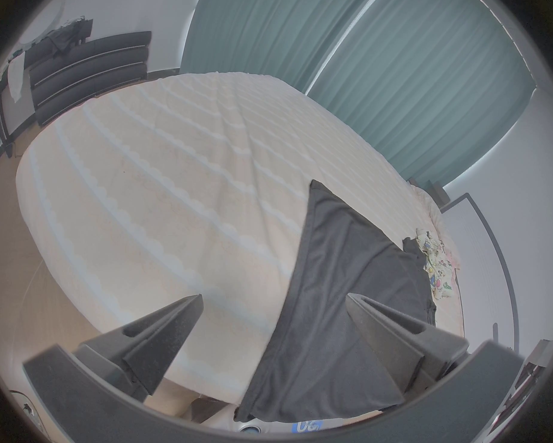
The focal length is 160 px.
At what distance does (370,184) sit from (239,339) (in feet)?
2.06

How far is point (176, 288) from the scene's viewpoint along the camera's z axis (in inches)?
5.46

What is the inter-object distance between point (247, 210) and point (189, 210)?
82mm

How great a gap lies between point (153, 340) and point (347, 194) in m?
0.45

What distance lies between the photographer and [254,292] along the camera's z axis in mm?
176

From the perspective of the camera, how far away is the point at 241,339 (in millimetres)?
143

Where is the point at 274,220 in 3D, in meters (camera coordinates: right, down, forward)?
(-0.003, -0.002, 0.245)

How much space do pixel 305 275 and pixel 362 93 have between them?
1.62 metres

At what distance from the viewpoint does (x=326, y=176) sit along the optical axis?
400 mm

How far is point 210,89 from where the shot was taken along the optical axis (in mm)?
386

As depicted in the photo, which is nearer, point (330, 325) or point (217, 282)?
point (217, 282)

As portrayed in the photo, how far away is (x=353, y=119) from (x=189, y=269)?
1693 millimetres

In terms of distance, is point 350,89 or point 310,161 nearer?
point 310,161

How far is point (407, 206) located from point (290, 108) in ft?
2.61

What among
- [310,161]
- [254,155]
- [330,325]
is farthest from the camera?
[310,161]

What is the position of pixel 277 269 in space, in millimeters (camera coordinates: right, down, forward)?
(1, 64, 205)

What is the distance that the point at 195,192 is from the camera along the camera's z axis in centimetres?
20.4

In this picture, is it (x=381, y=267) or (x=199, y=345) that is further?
(x=381, y=267)

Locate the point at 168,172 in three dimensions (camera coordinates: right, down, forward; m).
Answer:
(-0.160, -0.073, 0.198)

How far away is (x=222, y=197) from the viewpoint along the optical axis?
0.725ft

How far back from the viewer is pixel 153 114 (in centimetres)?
23.8

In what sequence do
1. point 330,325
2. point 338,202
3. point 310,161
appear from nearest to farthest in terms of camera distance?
point 330,325
point 338,202
point 310,161

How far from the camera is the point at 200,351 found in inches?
4.68
